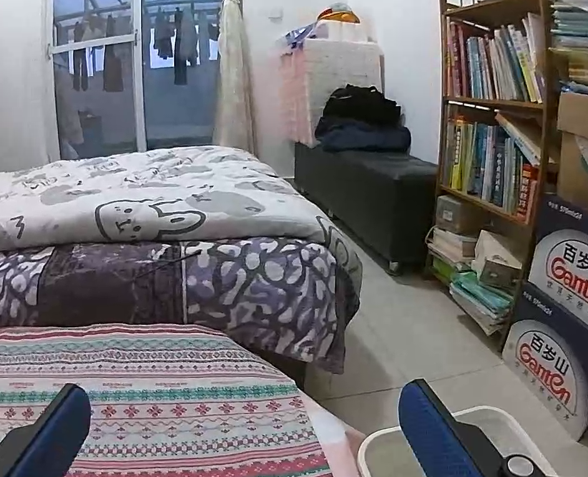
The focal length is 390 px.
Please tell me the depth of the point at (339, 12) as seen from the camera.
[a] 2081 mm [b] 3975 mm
a
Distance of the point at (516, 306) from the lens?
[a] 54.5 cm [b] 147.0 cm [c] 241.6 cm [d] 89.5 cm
d
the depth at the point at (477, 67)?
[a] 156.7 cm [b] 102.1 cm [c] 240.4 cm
b
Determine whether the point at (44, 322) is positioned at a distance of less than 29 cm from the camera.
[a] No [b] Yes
a
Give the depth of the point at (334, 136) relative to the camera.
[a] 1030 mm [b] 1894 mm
b
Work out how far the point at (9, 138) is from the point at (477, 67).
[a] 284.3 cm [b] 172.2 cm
a
